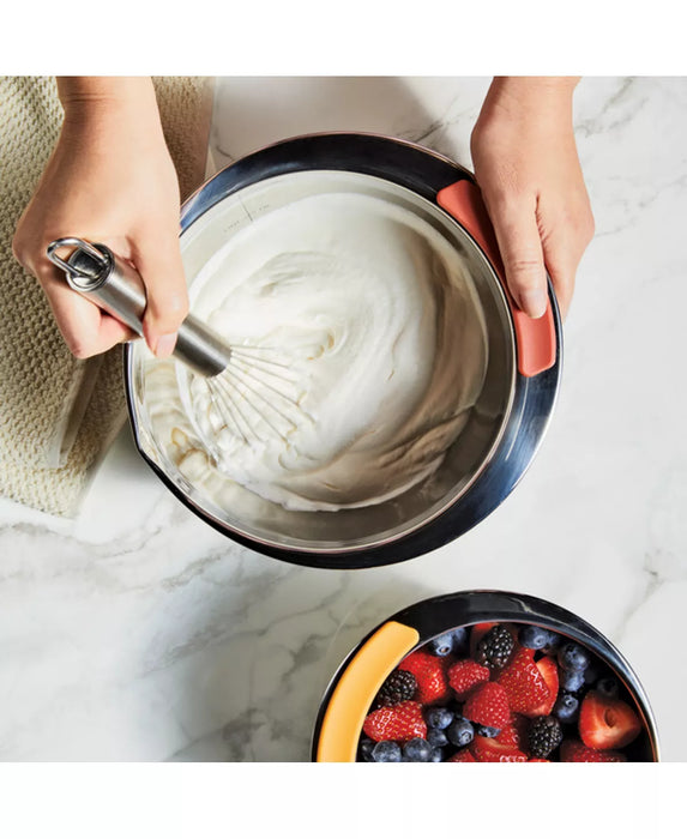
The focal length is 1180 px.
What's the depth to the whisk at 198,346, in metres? approximately 0.671 metres
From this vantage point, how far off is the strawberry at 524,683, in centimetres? approximately 70.7 centimetres
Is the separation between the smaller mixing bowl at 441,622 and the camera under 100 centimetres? yes
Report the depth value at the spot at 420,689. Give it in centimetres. approximately 70.8 centimetres
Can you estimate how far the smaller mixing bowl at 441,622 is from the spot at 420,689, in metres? approximately 0.046 metres
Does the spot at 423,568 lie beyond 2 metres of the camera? no
